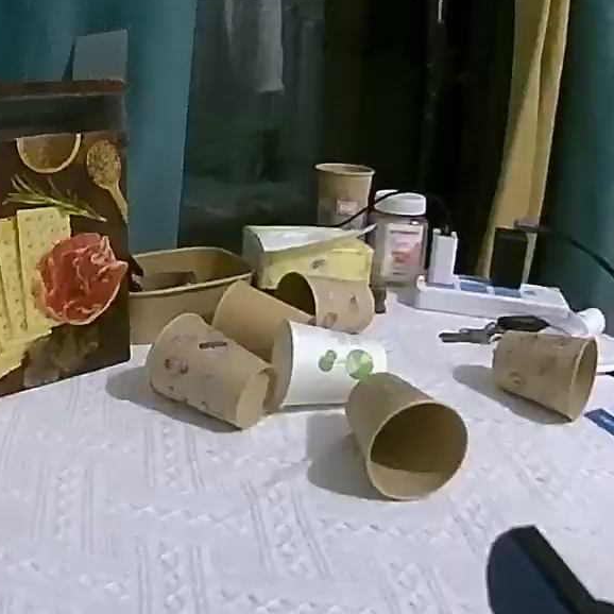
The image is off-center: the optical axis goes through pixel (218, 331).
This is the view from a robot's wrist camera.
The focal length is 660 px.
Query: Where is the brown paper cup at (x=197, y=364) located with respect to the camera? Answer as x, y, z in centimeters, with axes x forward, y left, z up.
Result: [49.9, 1.4, -1.8]
